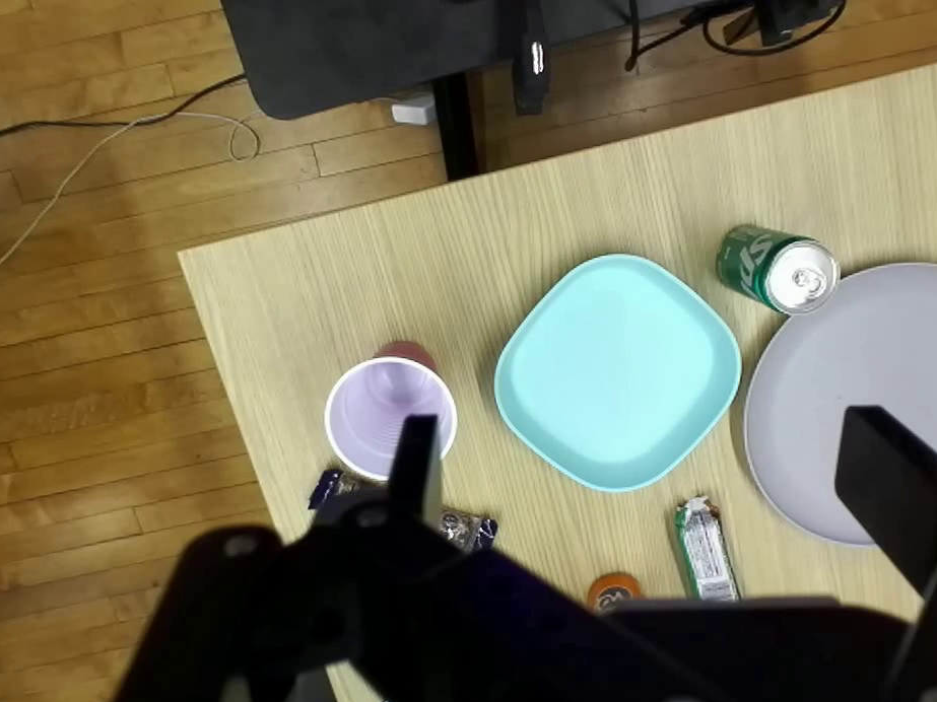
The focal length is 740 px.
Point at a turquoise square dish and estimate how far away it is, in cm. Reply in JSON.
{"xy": [619, 370], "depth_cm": 65.1}
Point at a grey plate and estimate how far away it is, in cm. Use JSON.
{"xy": [932, 335], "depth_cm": 65.1}
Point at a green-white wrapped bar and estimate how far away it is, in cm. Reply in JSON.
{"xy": [709, 553], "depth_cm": 67.4}
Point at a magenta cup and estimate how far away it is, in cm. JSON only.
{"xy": [377, 400], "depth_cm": 63.8}
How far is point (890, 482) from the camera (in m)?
0.14
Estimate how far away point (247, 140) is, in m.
1.26
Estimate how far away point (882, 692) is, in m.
0.07
